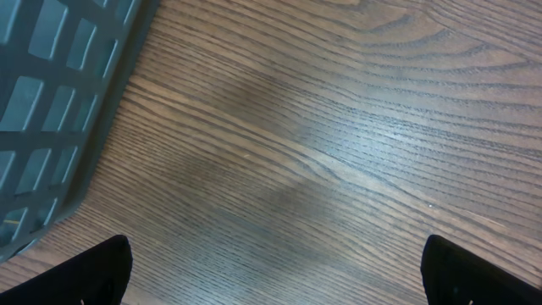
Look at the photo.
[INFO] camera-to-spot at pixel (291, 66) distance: 0.21 m
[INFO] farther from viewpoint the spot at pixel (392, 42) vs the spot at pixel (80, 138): the spot at pixel (392, 42)
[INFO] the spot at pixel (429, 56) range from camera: 0.21 m
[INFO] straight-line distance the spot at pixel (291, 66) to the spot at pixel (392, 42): 0.08 m
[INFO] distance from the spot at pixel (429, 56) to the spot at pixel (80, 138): 0.25 m
